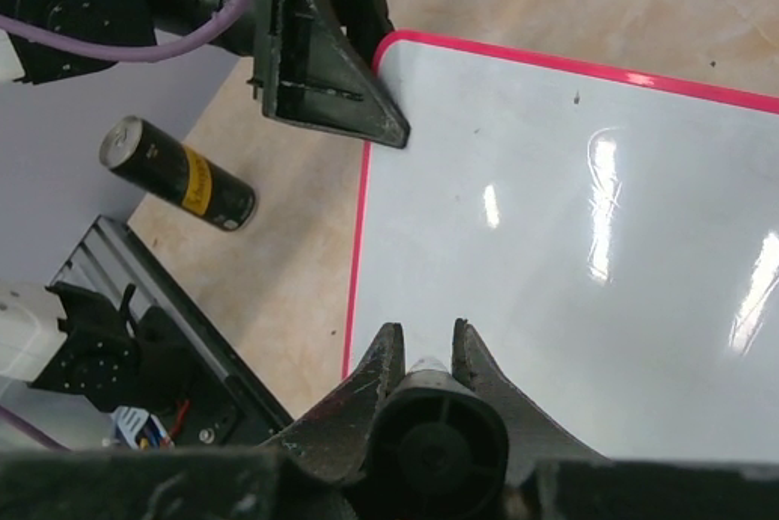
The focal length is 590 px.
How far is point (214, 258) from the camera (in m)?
0.636
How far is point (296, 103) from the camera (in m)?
0.355
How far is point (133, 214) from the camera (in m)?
0.739
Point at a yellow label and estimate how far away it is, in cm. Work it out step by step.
Position in the image: (196, 183)
Edge pixels: (196, 213), (198, 154)
Size in the image = sqrt((198 - 196)^2 + (213 - 154)^2) = 59 px
True size ≈ 5.7 cm
Distance from the camera = focal length * true size / size in the image = 590 * 5.7 / 59 = 57.0 cm
